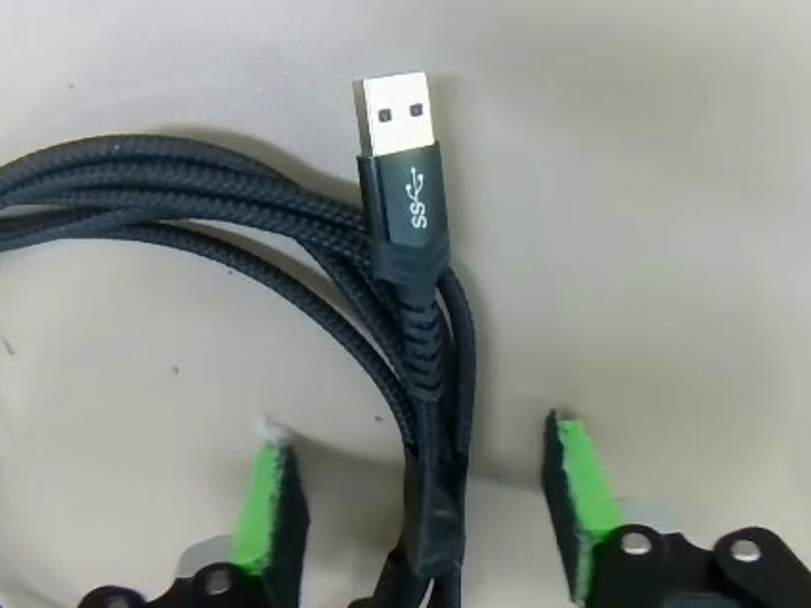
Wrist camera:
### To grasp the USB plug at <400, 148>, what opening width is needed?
13 millimeters

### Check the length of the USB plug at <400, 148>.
36 millimeters

